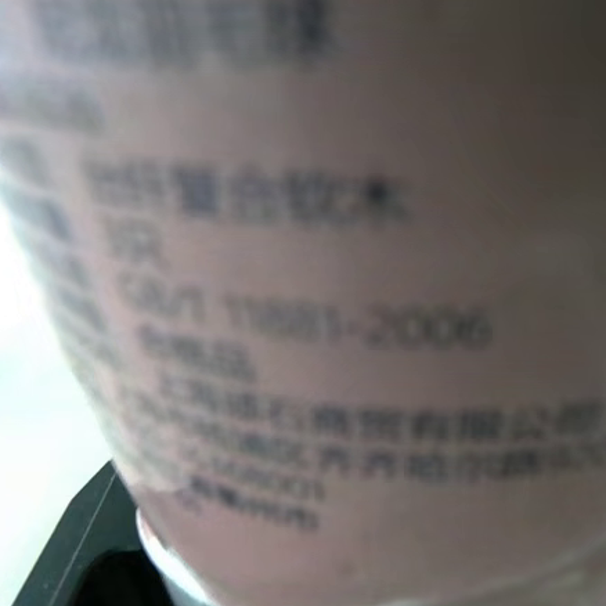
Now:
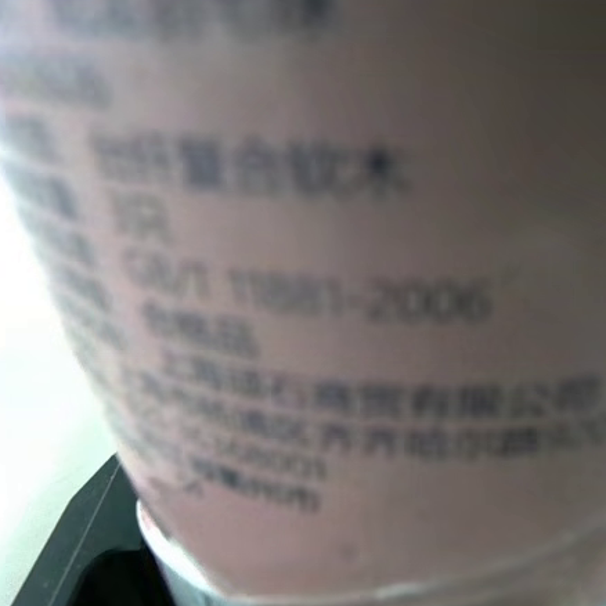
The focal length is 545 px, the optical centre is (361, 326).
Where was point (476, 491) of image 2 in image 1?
[475, 509]
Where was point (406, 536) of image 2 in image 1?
[405, 555]
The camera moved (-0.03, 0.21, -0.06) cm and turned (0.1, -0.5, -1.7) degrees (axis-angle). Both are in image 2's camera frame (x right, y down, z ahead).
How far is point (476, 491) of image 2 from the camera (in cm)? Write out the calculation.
Same point in image 1: (475, 509)
Lens distortion: small
With the camera's turn undone = (475, 509) rotated by (-0.1, 0.5, 1.7) degrees = (475, 514)
Shift in y = 514 - 491 = 23 px
Pixels from centre = 514 - 326 = 188 px
Depth = (focal length * move down - pixels from centre * move ahead) / shift = (545 * 0.21 - 188 * (-0.06)) / 23 = (114.45 - (-11.28)) / 23 = 125.73 / 23 = 5.5 cm
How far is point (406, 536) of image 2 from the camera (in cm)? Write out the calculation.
Same point in image 1: (405, 555)
Lens distortion: small
With the camera's turn undone = (405, 555) rotated by (-0.1, 0.5, 1.7) degrees = (403, 558)
Shift in y = 558 - 536 = 22 px
Pixels from centre = 558 - 326 = 232 px
Depth = (focal length * move down - pixels from centre * move ahead) / shift = (545 * 0.21 - 232 * (-0.06)) / 22 = (114.45 - (-13.92)) / 22 = 128.37 / 22 = 5.8 cm
